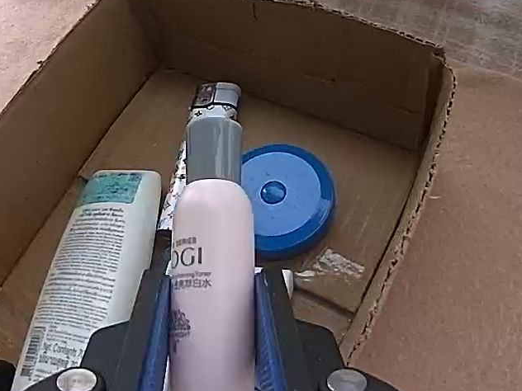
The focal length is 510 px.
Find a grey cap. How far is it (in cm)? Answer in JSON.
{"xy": [206, 129], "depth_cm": 13.7}
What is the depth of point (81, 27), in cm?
23.0
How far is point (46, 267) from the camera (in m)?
0.236
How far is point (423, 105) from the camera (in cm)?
19.7
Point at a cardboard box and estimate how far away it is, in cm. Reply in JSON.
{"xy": [343, 88], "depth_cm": 21.9}
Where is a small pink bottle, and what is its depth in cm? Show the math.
Pixel: (210, 270)
Endpoints: (170, 294), (254, 293)
Size in pixels = sqrt((254 - 170)**2 + (294 - 293)**2) = 84 px
Real size ~ 1.9 cm
Distance from the camera = focal length * real size / size in pixels = 510 * 1.9 / 84 = 11.5 cm
